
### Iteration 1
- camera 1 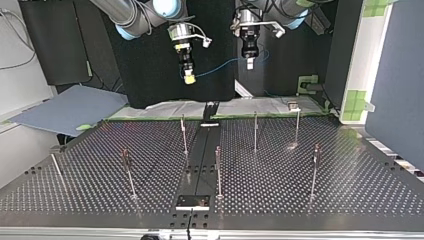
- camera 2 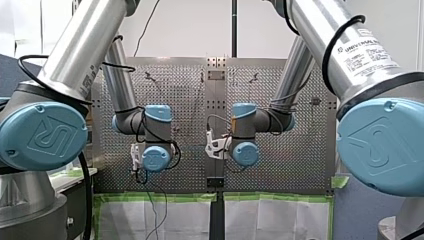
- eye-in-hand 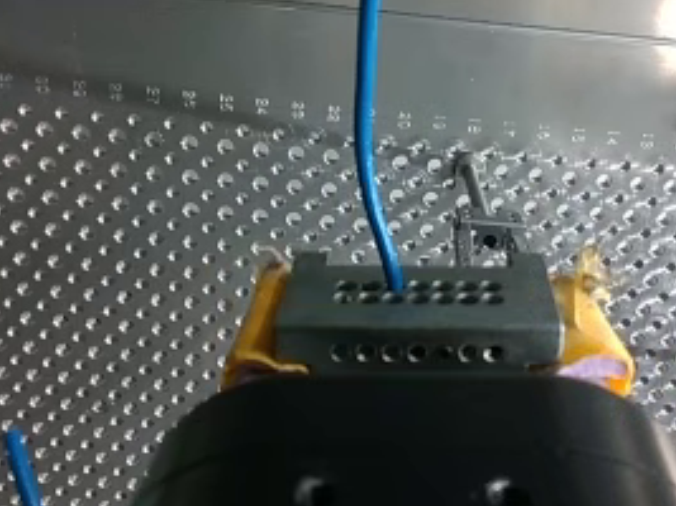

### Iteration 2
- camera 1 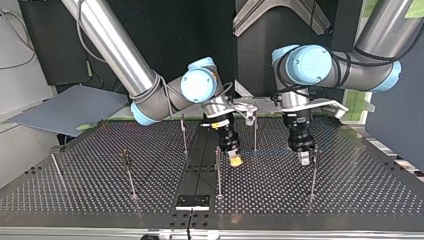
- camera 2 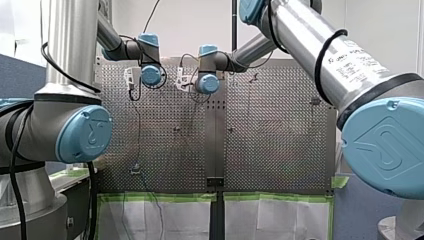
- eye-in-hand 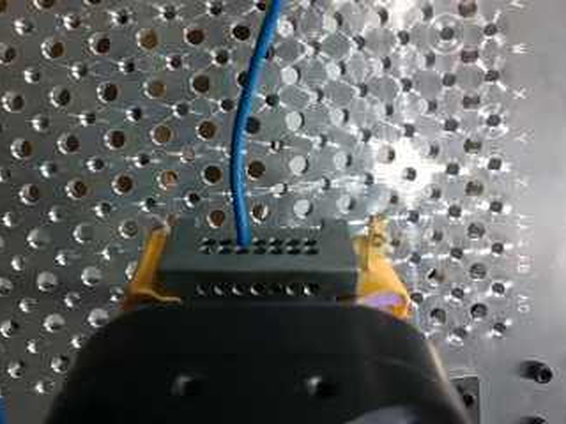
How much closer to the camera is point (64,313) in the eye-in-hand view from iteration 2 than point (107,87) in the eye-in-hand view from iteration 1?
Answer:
22cm.
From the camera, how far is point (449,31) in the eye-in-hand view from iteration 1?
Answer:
43cm.
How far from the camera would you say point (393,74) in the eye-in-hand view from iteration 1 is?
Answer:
45cm.
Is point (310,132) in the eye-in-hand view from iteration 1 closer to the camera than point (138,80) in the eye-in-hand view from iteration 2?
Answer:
No.
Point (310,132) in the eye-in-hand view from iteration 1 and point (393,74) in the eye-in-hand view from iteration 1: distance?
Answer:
6cm.
